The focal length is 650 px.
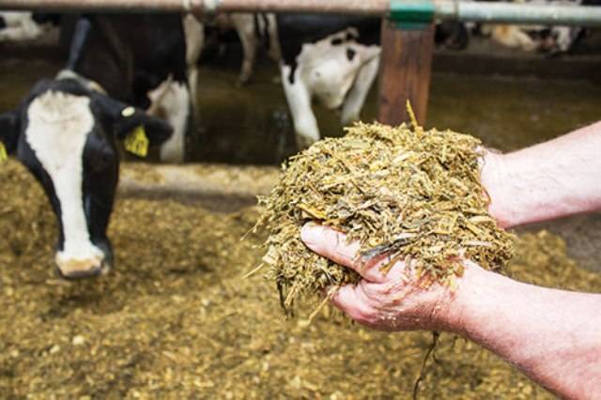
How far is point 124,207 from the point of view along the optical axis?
3449 millimetres

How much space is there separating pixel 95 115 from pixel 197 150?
2116 millimetres

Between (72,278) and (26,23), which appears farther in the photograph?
(26,23)

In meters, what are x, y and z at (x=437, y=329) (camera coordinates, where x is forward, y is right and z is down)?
(1.34, 0.28, 0.27)

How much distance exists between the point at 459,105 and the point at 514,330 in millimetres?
4746

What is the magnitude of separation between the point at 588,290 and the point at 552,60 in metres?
4.21

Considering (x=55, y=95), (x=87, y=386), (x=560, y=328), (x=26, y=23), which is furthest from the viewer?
(x=26, y=23)

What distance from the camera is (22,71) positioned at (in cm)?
638

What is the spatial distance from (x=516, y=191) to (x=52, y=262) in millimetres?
2236

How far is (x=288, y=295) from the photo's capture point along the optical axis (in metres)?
1.38

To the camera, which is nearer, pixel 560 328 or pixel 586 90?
pixel 560 328

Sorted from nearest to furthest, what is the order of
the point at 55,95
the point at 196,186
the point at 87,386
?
the point at 87,386 < the point at 55,95 < the point at 196,186

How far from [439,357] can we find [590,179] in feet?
3.73

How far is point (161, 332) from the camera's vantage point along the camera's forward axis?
2594 mm

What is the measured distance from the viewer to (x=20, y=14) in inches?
226

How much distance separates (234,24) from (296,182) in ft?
14.9

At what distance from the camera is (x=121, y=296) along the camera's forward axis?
2850 mm

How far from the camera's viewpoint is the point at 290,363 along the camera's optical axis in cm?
244

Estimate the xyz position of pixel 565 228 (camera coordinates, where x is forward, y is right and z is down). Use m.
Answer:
(3.29, 1.34, 0.14)

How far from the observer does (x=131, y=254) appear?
3139 mm

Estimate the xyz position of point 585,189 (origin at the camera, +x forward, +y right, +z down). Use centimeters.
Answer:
(156, 68, -3)

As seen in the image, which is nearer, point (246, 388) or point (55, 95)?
point (246, 388)

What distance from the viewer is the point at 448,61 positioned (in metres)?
6.58
